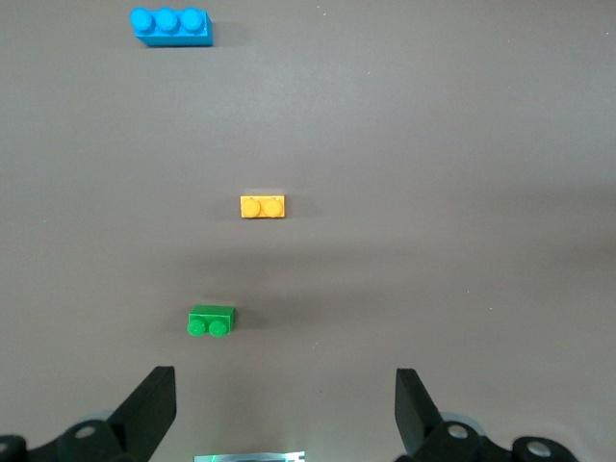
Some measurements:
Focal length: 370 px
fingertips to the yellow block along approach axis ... 37.3 centimetres
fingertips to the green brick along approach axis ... 39.5 centimetres
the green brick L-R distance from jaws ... left: 13.9 centimetres
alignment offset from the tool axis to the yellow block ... left: 6.9 centimetres, up: 7.1 centimetres
